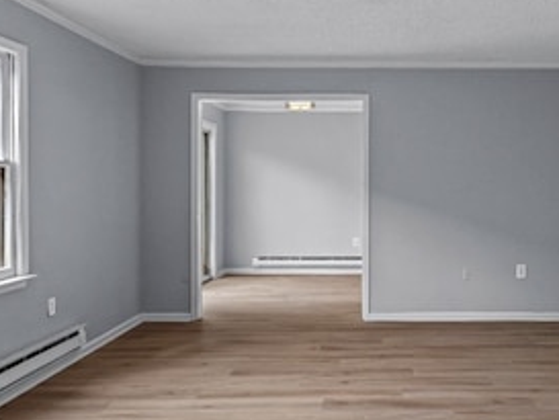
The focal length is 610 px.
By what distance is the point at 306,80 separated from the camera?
5783 mm

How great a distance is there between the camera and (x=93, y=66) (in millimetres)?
5101

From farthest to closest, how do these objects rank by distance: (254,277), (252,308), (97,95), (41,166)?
(254,277) → (252,308) → (97,95) → (41,166)

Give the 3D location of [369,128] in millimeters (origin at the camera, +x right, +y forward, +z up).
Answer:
(870, 5705, 777)

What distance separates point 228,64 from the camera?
585 centimetres

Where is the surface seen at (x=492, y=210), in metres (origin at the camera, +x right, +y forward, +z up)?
(2.04, 5.58, 0.00)

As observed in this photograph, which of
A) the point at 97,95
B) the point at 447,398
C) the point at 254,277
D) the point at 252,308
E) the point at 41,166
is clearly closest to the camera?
the point at 447,398

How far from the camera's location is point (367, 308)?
580 cm

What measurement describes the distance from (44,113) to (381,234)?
9.85 ft

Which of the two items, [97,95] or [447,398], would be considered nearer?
[447,398]

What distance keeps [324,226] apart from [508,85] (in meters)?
4.11

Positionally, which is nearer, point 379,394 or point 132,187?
point 379,394

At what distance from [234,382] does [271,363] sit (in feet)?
1.52

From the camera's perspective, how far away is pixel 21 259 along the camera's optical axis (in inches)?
164

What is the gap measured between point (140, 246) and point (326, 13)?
3023 millimetres

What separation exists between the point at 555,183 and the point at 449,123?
3.82ft

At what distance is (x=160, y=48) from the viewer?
549 cm

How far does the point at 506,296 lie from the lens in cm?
558

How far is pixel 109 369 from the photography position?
4.58 meters

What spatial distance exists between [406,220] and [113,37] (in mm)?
2978

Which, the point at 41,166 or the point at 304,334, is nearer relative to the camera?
the point at 41,166

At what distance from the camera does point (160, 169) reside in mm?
6050

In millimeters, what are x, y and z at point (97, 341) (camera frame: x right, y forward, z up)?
(-1404, 5217, -1039)
